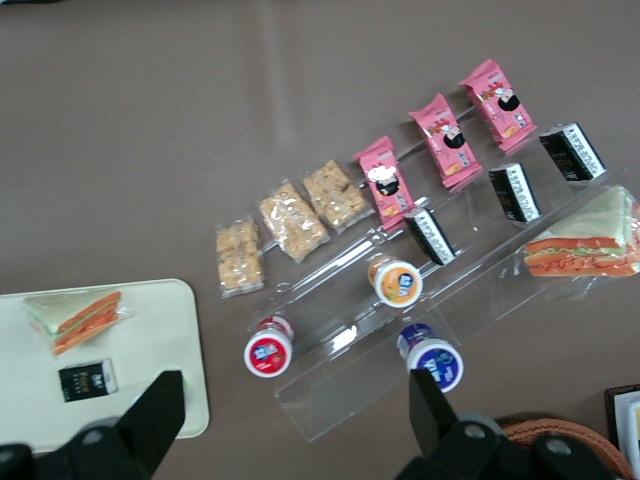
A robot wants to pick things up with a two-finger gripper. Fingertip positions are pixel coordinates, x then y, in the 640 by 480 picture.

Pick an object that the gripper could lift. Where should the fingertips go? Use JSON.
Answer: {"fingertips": [[243, 336], [299, 357]]}

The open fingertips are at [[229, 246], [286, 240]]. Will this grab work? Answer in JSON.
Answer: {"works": false, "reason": "finger_hits_object"}

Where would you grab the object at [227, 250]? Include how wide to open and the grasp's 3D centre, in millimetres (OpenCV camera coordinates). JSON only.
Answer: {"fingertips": [[215, 261], [267, 250]], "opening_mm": 83, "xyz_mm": [-128, 24, 595]}

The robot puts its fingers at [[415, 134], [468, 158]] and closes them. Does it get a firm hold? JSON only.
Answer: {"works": false, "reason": "finger_hits_object"}

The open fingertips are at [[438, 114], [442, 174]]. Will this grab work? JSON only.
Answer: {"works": false, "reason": "too_narrow"}

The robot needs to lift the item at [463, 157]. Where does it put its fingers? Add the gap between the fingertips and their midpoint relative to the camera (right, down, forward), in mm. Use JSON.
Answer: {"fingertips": [[415, 160], [468, 133]], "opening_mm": 89, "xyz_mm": [175, -140, 572]}

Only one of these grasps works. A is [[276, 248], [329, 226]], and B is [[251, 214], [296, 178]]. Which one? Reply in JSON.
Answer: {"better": "A", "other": "off_balance"}

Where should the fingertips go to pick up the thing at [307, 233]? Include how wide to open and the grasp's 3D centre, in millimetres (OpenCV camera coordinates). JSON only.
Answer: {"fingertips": [[269, 239], [316, 205]], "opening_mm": 90, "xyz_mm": [-49, -28, 599]}

